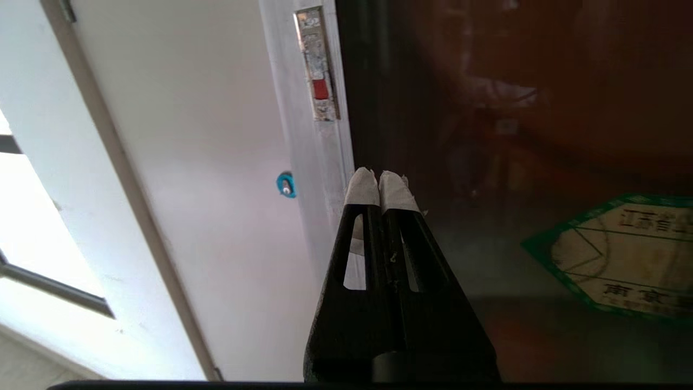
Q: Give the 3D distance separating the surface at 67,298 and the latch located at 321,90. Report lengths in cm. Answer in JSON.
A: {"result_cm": 179.0}
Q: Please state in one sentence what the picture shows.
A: The picture shows a black two-fingered gripper in front of a pale panel and a dark, glossy surface bearing a green-bordered label.
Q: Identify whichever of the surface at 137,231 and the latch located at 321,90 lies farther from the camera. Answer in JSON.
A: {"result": "surface at 137,231"}
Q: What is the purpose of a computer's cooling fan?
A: It moves air through the computer to carry heat away from its components.
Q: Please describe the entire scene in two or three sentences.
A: A black gripper with two pale-tipped fingers extends upward from the bottom of the view. Behind it, a pale panel with a worn metal fitting and a small blue round item stands beside a dark, glossy reddish-brown surface. A green-bordered label with Chinese characters is on the dark surface, and a bright window-like area appears at the left.
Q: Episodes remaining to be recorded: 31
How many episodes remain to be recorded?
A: 31 episodes
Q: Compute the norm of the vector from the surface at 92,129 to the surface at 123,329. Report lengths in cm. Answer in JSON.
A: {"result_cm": 84.9}
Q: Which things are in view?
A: Gripper, metal fitting, pale panel, blue round item, dark glossy surface, label
